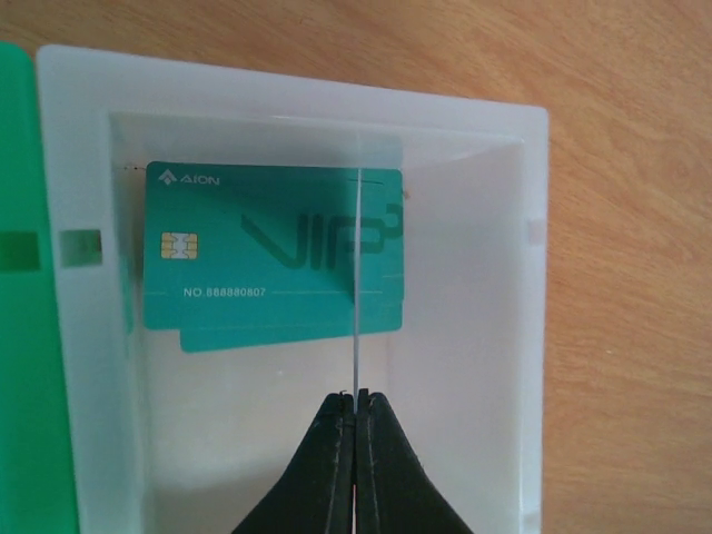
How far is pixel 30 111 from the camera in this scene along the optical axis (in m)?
0.074

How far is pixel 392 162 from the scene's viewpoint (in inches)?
6.17

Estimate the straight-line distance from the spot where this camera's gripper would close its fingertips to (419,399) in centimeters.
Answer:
8.6

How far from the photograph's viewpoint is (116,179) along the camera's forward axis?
84 millimetres

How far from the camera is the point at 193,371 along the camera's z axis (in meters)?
0.160

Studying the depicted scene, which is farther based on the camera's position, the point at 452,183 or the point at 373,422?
the point at 452,183

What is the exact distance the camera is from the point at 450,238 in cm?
15.0

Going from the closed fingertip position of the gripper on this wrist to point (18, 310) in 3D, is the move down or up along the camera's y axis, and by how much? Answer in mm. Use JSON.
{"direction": "up", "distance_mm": 25}

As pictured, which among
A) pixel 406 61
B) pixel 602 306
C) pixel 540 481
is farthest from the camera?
pixel 602 306

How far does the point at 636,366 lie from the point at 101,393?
29.9 cm

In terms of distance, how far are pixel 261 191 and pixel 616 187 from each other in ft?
0.698

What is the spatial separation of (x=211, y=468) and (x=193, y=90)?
5.55 inches

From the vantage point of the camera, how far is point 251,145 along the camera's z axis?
11.6 cm

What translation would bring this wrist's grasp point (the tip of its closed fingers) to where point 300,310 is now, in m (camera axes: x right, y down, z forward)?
(-0.019, -0.017, 0.064)

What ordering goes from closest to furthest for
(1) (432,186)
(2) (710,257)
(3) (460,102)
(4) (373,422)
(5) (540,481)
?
(4) (373,422)
(3) (460,102)
(5) (540,481)
(1) (432,186)
(2) (710,257)

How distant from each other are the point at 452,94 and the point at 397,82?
0.029 meters

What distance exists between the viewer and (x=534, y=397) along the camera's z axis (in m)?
0.128

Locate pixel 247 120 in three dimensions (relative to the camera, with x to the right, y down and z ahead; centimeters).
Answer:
(-2.2, -3.0, 9.0)

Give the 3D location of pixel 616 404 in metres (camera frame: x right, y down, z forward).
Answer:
(0.164, 0.087, 0.267)

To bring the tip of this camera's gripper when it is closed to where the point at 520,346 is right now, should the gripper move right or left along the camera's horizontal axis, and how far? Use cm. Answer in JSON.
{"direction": "right", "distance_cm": 4.8}

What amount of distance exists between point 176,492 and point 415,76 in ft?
0.641

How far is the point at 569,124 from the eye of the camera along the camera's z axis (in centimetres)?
23.3

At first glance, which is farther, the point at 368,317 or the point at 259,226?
the point at 368,317

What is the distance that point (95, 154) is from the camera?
0.078m

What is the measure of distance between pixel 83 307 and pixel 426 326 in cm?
11.8

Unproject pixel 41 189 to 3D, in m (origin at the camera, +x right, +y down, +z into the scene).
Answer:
(-0.055, -0.013, 0.076)

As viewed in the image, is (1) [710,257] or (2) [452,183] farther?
(1) [710,257]
